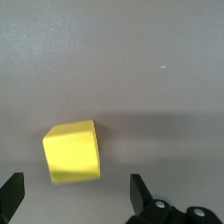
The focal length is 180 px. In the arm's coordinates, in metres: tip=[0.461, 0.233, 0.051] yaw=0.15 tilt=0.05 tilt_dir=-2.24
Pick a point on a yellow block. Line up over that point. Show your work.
Yellow block: pixel (73, 152)
Spot straight below the gripper: (79, 175)
Error right in the image ≈ -0.005 m
Error up in the image ≈ 0.023 m
Image right, in the arm's axes = (cos(yaw), sin(yaw)) = (cos(0.15), sin(0.15)) = (0.989, 0.149)
Image up, in the arm's axes = (-sin(yaw), cos(yaw)) = (-0.149, 0.989)
Move = error right × image right + error up × image up = -0.005 × (0.989, 0.149) + 0.023 × (-0.149, 0.989) = (-0.008, 0.022) m
Target = tip + move = (0.461, 0.233) + (-0.008, 0.022) = (0.453, 0.255) m
Distance to move = √((-0.008)² + 0.022²) = 0.023 m
Lined up already (within 0.02 m)? 0.023 ≥ 0.02, so no
